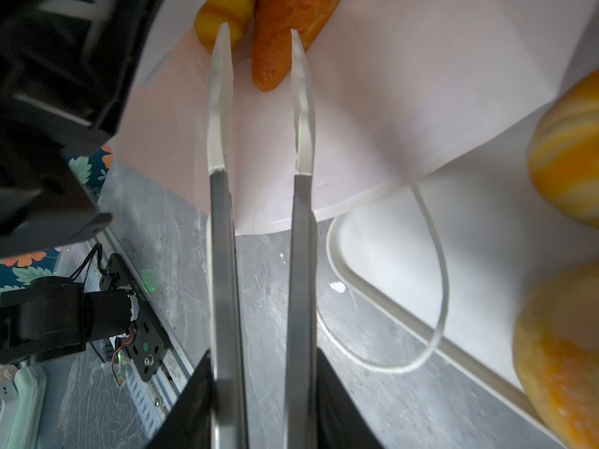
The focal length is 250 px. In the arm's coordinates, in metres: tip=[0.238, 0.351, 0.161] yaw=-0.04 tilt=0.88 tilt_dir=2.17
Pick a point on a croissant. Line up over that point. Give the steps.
Croissant: pixel (275, 58)
Spot straight below the gripper: (361, 311)
Offset right in the picture: about -0.034 m
Offset up in the picture: about 0.189 m
Picture right, in the arm's axes = (cos(yaw), sin(yaw)) = (cos(-0.04), sin(-0.04)) = (0.999, -0.040)
Picture up, in the arm's axes = (-sin(yaw), cos(yaw)) = (0.040, 0.999)
Move = offset right * picture right + offset up * picture up = -0.034 * (0.999, -0.040) + 0.189 * (0.040, 0.999) = (-0.026, 0.190) m
Target = tip + move = (0.238, 0.351) + (-0.026, 0.190) = (0.212, 0.541) m
Length of the move = sqrt((-0.026)^2 + 0.190^2) = 0.192 m
Lined up to begin with (within 0.02 m)? 0.192 >= 0.02, so no
